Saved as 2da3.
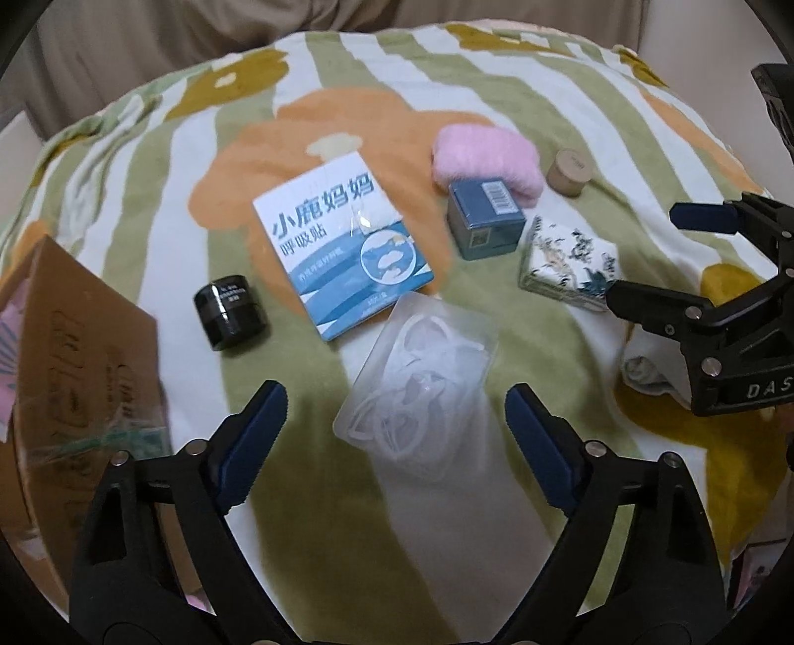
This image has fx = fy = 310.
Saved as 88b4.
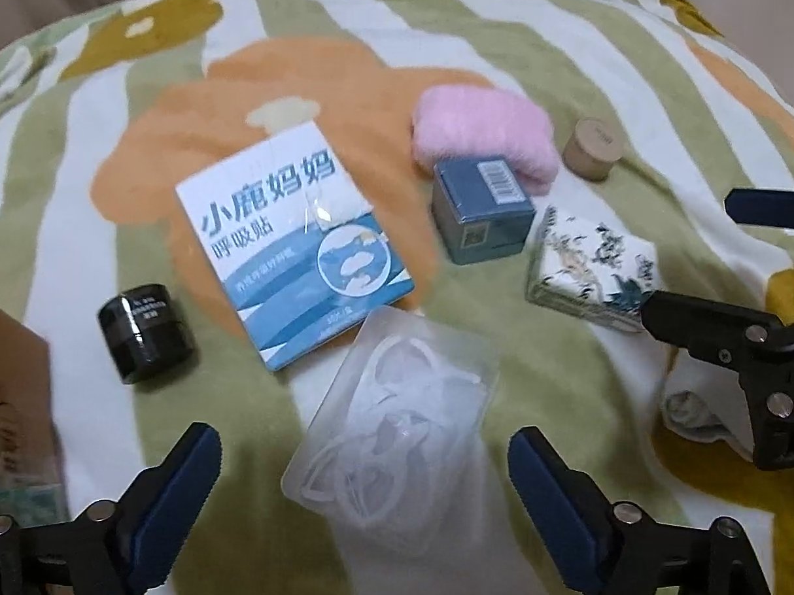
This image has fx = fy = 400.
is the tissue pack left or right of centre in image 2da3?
right

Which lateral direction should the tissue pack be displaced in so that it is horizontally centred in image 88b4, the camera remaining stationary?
left

